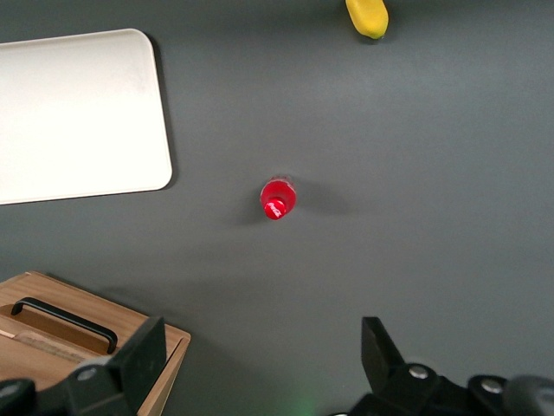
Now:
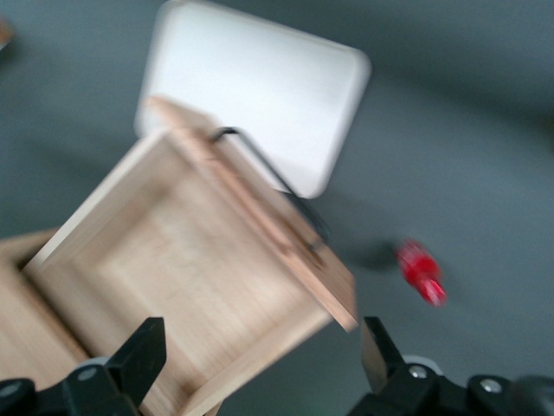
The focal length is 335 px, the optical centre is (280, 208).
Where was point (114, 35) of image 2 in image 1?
out of view
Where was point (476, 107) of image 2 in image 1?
[266, 31]
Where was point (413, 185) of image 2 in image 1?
[250, 128]
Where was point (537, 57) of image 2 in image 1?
out of view
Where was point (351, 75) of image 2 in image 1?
[140, 54]
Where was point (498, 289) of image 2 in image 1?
[371, 186]
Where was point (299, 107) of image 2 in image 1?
[111, 104]
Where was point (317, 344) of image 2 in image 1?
[246, 317]
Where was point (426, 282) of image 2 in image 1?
[268, 206]
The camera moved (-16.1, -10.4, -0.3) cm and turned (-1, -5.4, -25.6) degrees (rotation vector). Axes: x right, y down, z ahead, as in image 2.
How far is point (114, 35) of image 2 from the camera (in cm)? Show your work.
In image 1: out of view, so can't triangulate
Depth by eye: about 62.3 cm
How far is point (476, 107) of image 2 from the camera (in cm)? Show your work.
In image 1: (266, 31)
Lens distortion: small
Without the rotation = (266, 31) rotated by (1, 5.4, 25.6) degrees = (377, 40)
Shift in x = 377 - 476 = -99 px
Pixels from centre = 377 - 280 = 97 px
Depth = (focal length * move right - pixels from centre * move ahead) / shift = (335 * (-16.1) - 97 * (-0.3)) / (-99) = (-5393.5 - (-29.1)) / (-99) = -5364.4 / (-99) = 54.2 cm
